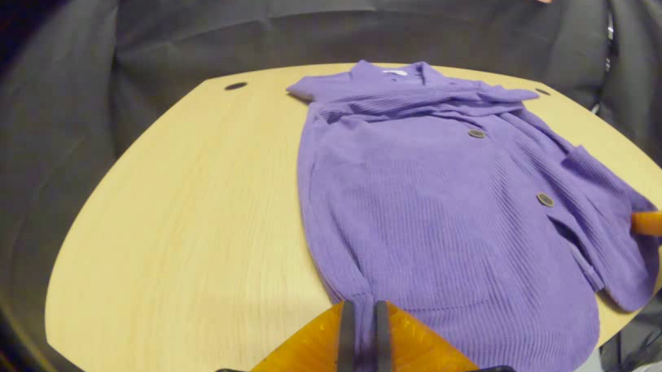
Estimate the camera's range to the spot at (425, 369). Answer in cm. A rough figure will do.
7 cm
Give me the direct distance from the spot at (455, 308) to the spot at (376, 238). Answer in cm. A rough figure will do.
8 cm
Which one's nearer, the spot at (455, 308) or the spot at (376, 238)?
The spot at (455, 308)
